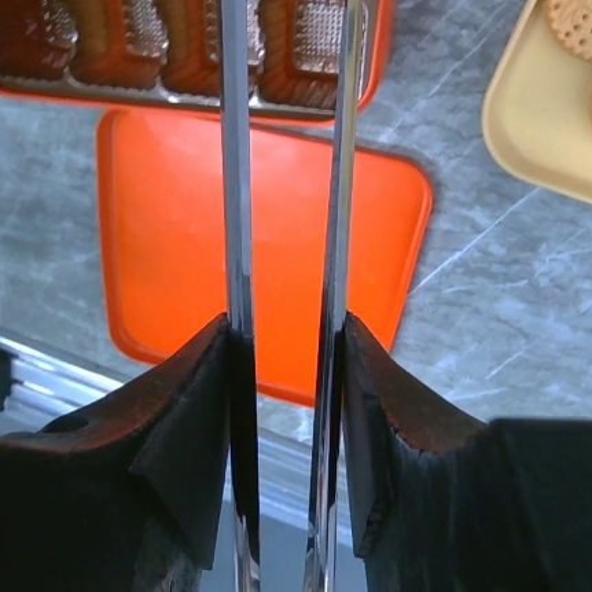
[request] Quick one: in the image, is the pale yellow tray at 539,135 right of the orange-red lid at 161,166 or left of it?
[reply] right
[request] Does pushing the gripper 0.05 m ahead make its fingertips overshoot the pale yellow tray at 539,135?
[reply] no
